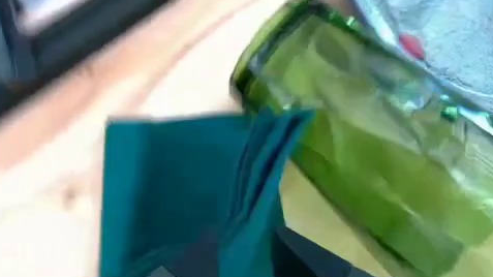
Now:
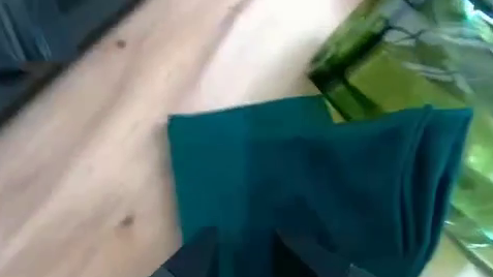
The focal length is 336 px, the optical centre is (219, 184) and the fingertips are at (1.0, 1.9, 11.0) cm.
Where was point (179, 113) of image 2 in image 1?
[121, 122]
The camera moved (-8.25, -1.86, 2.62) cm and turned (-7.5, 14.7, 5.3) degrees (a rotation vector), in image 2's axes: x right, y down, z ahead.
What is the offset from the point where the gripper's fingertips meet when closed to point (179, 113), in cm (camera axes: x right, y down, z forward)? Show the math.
In image 1: (121, 122)
Lens distortion: small
Without the rotation = (121, 122) rotated by (7.5, -14.7, -5.3) degrees = (3, 79)
Disparity in x = 3 - 179 = -176 px
Pixels from centre = 3 - 219 = -216 px
Depth = (focal length * move right - pixels from centre * move ahead) / disparity = (336 * (-8.25) - (-216) * 2.62) / (-176) = (-2772 - (-565.92)) / (-176) = -2206.08 / (-176) = 12.5 cm
Right of the camera = (x - centre x) * depth / focal length = (179 - 219) * 12.5 / 336 = -1.5 cm
Down from the camera = (y - centre y) * depth / focal length = (113 - 184) * 12.5 / 336 = -2.6 cm
Offset = (right, down, depth) - fingertips = (-1.5, -2.6, 12.5) - (1.0, 1.9, 11.0) = (-2.5, -4.5, 1.5) cm
If I closed now, would that point be between the fingertips? no
